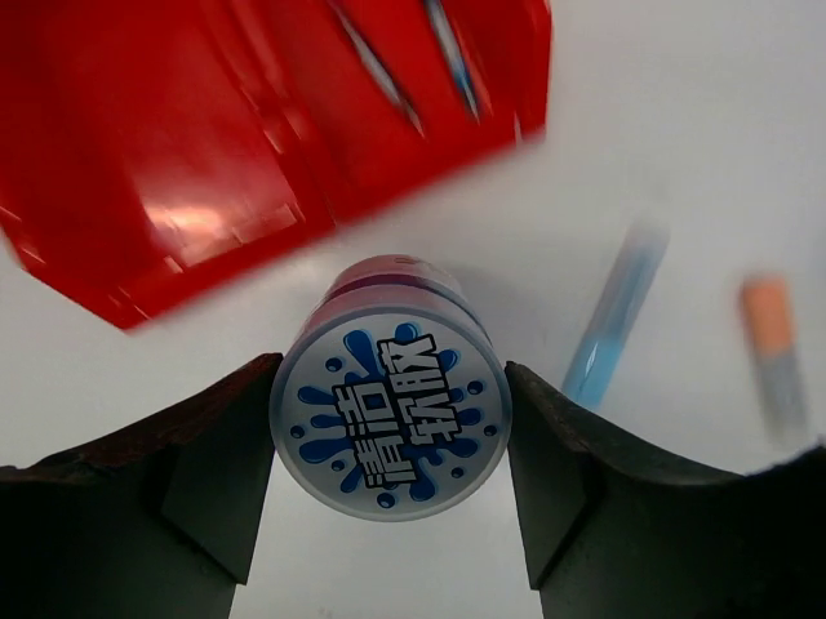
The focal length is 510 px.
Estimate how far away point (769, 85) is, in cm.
29.5
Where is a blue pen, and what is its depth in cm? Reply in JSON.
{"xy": [589, 374], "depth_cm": 29.3}
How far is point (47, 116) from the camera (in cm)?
24.0
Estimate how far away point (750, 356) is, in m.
0.318
